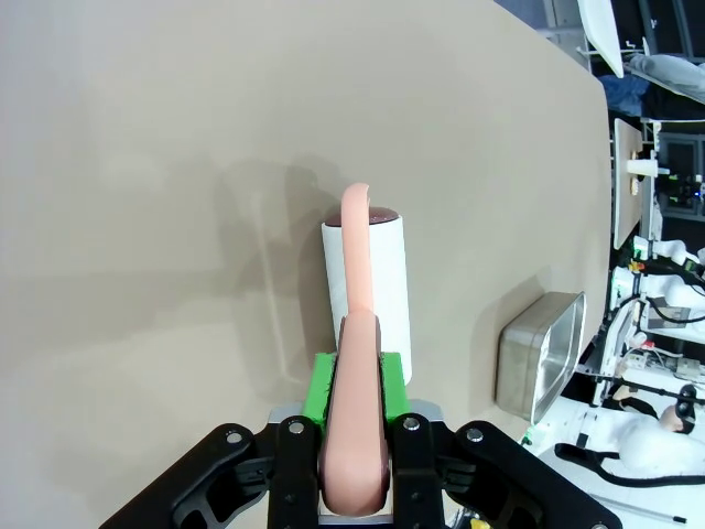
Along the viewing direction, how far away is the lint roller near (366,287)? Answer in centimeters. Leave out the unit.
17.7
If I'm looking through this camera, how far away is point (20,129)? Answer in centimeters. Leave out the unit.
11.6
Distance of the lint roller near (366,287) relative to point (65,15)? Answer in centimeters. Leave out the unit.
18.7
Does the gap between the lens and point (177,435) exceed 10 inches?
nope
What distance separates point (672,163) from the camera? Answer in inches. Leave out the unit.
122.5
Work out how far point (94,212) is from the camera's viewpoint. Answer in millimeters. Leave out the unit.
145
